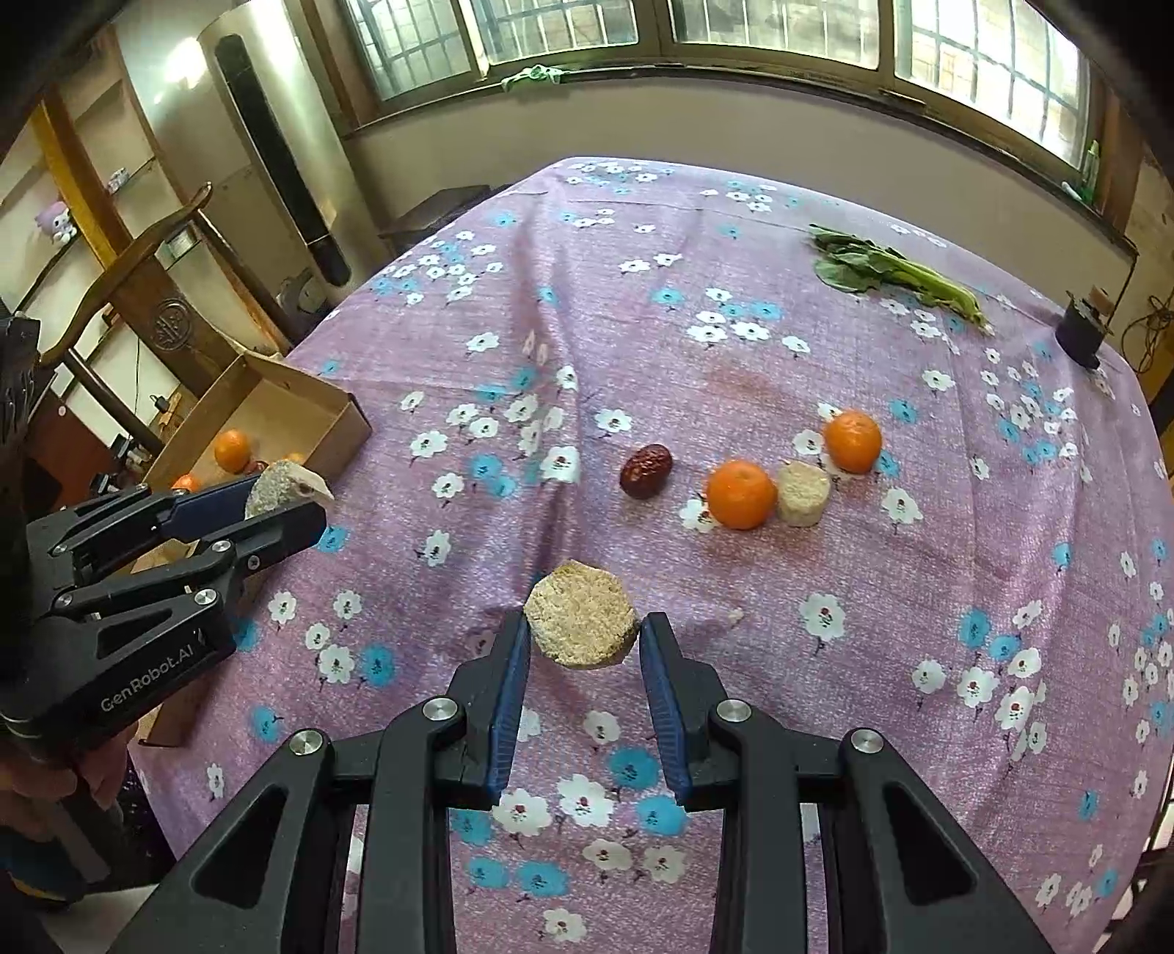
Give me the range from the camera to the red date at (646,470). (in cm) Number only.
23

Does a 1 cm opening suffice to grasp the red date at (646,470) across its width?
nope

